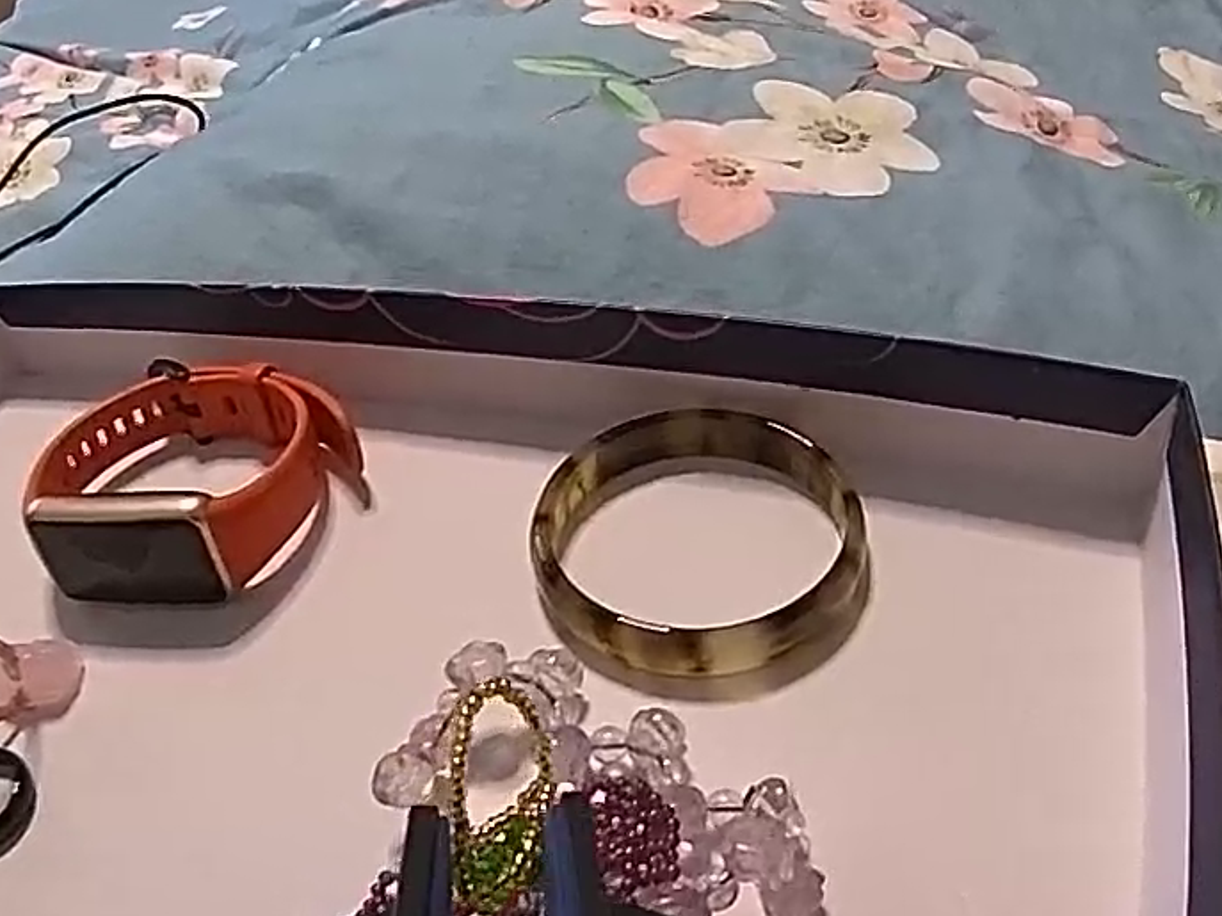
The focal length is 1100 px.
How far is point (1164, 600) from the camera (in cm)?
16.6
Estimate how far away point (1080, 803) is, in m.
0.154
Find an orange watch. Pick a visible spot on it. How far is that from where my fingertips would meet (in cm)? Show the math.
Where the fingertips would meet: at (496, 871), depth ≈ 12.9 cm
Orange watch: at (130, 546), depth ≈ 20.7 cm
Forward = object depth − fingertip depth = 20.7 − 12.9 = 7.8 cm
Right of the fingertips ≈ -7.1 cm
Down from the fingertips ≈ -4.1 cm
Distance = √(forward² + right² + down²) = √(7.8² + (-7.1)² + (-4.1)²) = 11.3 cm
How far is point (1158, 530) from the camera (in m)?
0.176
